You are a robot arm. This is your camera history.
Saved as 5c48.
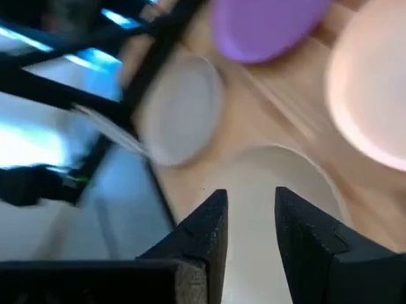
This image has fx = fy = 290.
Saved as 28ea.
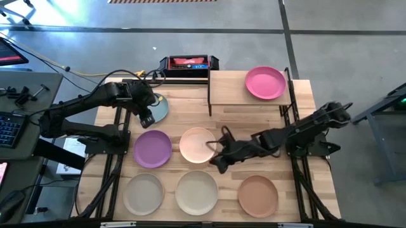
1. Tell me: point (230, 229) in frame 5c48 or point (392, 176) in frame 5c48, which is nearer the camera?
point (392, 176) in frame 5c48
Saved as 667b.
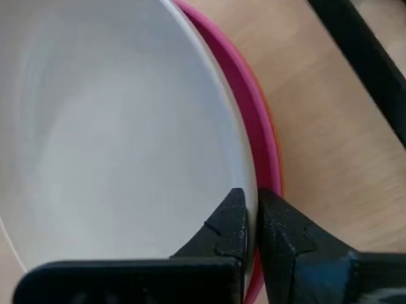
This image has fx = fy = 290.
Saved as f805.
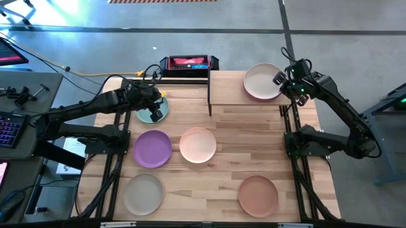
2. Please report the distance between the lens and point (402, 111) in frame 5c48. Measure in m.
0.244 meters
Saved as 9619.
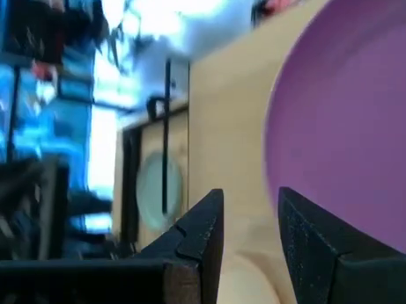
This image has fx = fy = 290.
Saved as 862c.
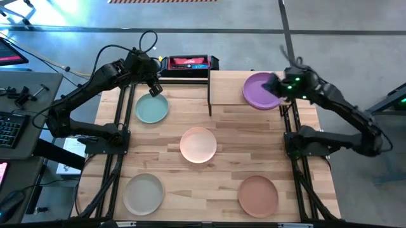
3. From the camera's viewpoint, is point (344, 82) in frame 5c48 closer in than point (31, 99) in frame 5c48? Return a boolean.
true
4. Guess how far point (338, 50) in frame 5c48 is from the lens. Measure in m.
0.283 meters
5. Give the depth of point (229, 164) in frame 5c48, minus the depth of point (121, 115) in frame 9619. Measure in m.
-2.718 meters
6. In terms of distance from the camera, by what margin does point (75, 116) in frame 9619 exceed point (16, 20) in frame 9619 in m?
1.044 meters
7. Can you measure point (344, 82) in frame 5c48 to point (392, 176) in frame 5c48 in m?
0.105 meters
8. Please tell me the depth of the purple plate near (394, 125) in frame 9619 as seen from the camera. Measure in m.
0.185 meters
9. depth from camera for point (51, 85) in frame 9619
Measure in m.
2.322 meters
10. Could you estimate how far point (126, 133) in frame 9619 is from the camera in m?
0.855 meters
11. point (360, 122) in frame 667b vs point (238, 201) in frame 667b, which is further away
point (360, 122) in frame 667b
